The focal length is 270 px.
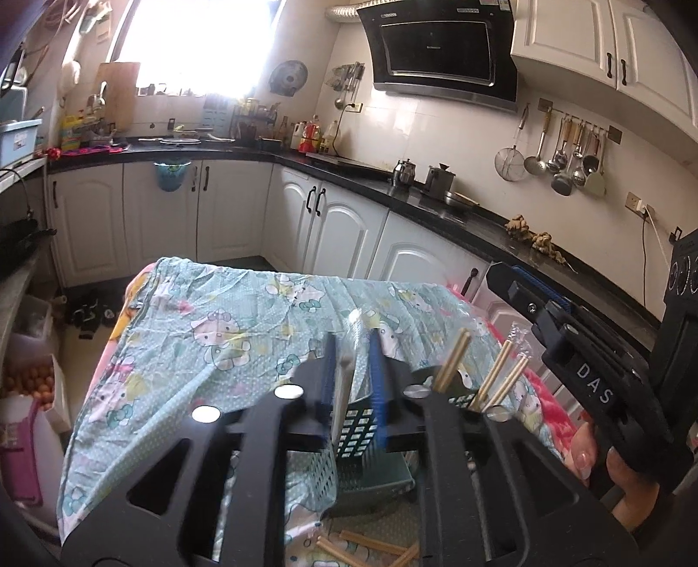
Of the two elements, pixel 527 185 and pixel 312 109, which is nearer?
pixel 527 185

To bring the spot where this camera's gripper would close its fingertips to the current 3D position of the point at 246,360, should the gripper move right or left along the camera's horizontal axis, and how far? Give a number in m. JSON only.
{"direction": "left", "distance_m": 0.146}

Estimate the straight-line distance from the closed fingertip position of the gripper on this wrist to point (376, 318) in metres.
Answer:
0.39

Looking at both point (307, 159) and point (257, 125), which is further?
point (257, 125)

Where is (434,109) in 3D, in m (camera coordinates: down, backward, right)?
(-0.923, -1.214, 0.472)

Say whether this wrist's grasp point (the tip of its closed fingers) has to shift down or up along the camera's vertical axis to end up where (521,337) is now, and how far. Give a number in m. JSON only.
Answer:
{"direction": "down", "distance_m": 0.026}

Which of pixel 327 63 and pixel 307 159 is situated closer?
pixel 307 159

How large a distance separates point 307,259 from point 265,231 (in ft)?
1.38

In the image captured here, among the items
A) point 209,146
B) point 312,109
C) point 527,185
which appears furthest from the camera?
point 312,109

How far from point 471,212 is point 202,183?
4.285 ft

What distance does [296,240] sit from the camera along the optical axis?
133.6 cm

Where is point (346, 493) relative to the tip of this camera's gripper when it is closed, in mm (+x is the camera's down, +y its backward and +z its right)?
(113, -10, -2)

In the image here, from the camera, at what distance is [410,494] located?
0.23 m

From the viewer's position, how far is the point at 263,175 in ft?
4.45

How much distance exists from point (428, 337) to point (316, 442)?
473mm

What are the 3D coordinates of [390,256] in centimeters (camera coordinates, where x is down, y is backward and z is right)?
(-7.5, -93.7, 14.6)

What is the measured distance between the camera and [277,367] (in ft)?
1.18

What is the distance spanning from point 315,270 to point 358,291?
2.284ft

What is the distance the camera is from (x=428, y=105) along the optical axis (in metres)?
1.23

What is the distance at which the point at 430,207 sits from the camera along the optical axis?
888 mm

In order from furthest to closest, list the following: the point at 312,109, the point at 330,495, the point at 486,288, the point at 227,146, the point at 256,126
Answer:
the point at 312,109 > the point at 256,126 > the point at 227,146 > the point at 486,288 > the point at 330,495

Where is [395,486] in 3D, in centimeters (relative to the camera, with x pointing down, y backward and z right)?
(15.6, -15.5, 3.5)

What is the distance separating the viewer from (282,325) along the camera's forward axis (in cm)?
43.7

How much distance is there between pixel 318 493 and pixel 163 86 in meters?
2.02

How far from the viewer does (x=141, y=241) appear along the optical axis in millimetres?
1039

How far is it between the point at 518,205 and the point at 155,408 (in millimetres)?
1376

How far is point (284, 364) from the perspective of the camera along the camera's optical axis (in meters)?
0.37
